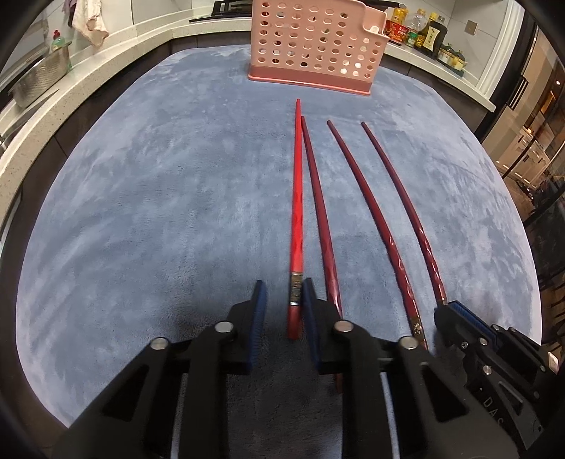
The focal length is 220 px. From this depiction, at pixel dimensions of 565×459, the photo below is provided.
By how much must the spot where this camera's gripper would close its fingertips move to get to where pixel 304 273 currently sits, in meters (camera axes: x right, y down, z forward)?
(0.013, -0.007, 0.001)

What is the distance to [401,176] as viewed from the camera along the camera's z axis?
0.606 feet

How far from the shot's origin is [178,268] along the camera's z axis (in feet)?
0.408

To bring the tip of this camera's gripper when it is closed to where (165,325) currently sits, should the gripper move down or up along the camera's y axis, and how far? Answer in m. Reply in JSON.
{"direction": "down", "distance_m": 0.023}

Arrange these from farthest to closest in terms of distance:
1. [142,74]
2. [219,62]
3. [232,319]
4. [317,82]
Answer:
[142,74], [219,62], [317,82], [232,319]

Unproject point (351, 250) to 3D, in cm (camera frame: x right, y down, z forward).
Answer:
(4.7, 1.4, 14.2)

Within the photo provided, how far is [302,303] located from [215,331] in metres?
0.056

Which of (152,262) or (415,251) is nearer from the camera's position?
(152,262)

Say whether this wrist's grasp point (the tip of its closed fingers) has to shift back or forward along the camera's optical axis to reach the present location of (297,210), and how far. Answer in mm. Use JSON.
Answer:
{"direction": "forward", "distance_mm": 20}

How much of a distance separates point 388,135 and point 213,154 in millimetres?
196

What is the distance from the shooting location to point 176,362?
61 millimetres

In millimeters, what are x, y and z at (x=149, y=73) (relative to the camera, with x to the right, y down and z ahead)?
(-251, -292, 271)

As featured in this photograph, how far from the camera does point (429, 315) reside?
4.83 inches

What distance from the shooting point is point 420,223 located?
16.0cm

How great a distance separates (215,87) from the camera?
23.5 cm

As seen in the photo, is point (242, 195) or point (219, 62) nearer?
point (242, 195)

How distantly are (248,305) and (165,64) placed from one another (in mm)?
470

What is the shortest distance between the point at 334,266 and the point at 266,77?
0.268 meters

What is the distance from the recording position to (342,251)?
141 mm

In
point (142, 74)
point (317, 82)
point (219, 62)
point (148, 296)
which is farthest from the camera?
point (142, 74)

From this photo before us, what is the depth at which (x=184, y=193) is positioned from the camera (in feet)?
0.495

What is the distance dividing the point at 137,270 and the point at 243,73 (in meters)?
0.303

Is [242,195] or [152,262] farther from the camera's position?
[242,195]

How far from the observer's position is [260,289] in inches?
4.27

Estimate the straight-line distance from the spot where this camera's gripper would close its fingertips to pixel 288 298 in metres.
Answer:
0.010

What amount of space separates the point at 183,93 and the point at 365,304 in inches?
12.27

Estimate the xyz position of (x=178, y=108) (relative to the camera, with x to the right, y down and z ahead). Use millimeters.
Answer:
(-123, -142, 206)
